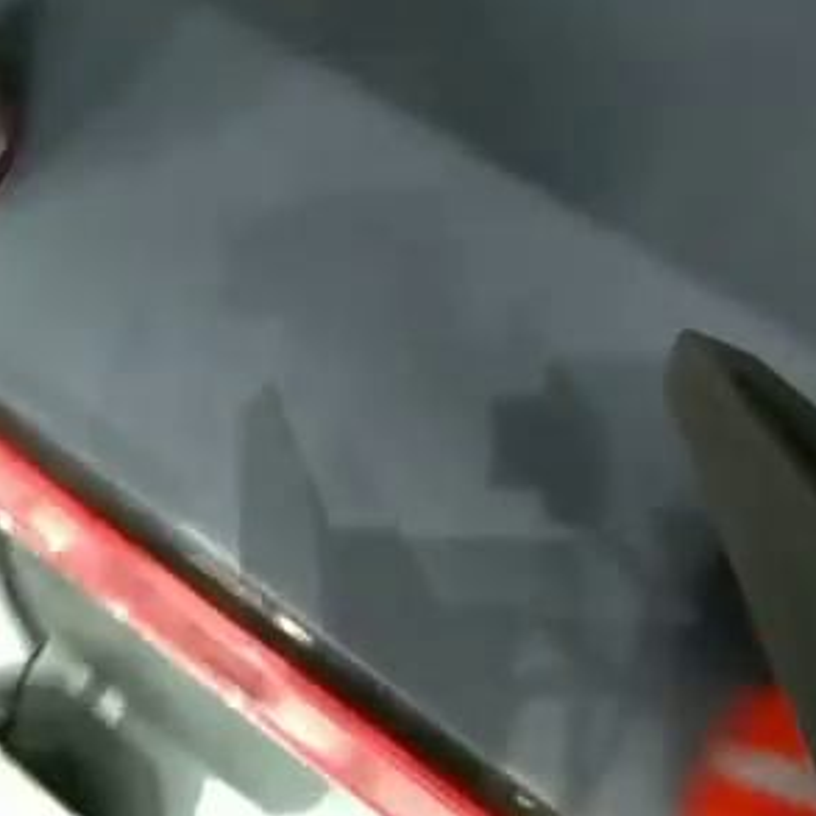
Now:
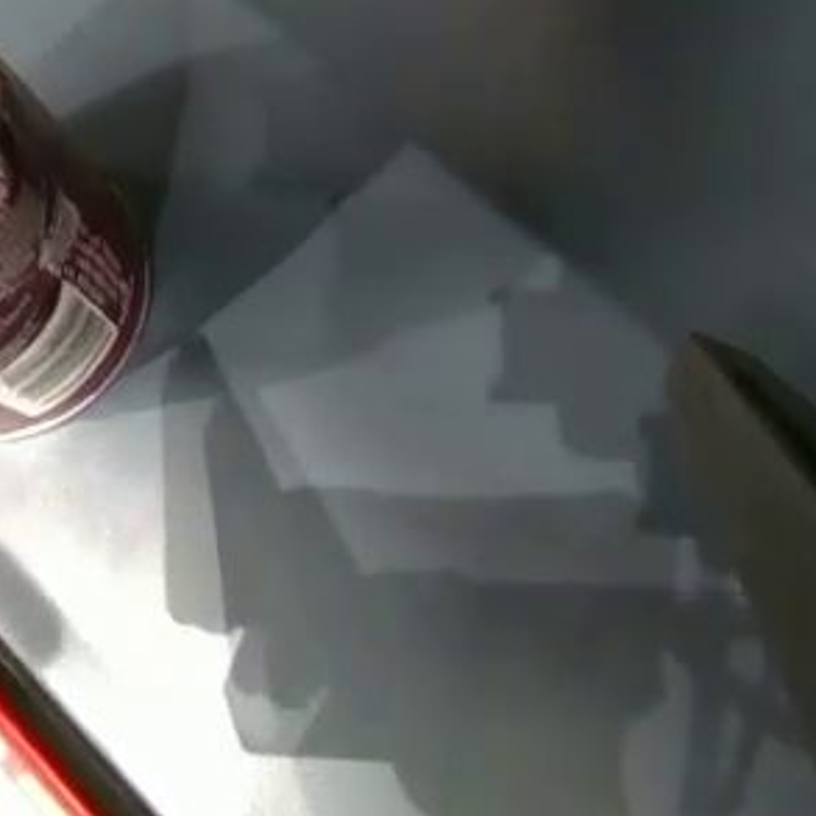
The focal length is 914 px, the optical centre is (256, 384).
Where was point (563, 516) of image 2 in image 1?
[303, 215]
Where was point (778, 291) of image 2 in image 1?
[431, 59]
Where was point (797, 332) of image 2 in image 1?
[446, 82]
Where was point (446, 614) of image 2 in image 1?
[230, 287]
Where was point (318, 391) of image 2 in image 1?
[130, 164]
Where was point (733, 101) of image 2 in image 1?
out of view
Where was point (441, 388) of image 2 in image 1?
[213, 150]
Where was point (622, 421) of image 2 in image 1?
[336, 152]
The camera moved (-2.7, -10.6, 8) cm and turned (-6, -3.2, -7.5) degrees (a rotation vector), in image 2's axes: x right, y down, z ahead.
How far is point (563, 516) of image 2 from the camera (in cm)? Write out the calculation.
In image 1: (303, 215)
Lens distortion: small
With the camera's turn undone = (303, 215) rotated by (6, 3.2, 7.5) degrees = (385, 124)
Disparity in y = 124 - 516 = -392 px
Pixels from centre = 124 - 384 = -260 px
Depth = (focal length × move down - pixels from centre × move ahead) / disparity = (914 × (-10.6) - (-260) × 8) / (-392) = (-9688.4 - (-2080)) / (-392) = -7608.4 / (-392) = 19.4 cm
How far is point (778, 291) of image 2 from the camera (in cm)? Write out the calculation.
In image 1: (431, 59)
Lens distortion: small
With the camera's turn undone = (431, 59) rotated by (6, 3.2, 7.5) degrees = (543, -28)
Disparity in y = -28 - 291 = -319 px
Pixels from centre = -28 - 384 = -412 px
Depth = (focal length × move down - pixels from centre × move ahead) / disparity = (914 × (-10.6) - (-412) × 8) / (-319) = (-9688.4 - (-3296)) / (-319) = -6392.4 / (-319) = 20.0 cm
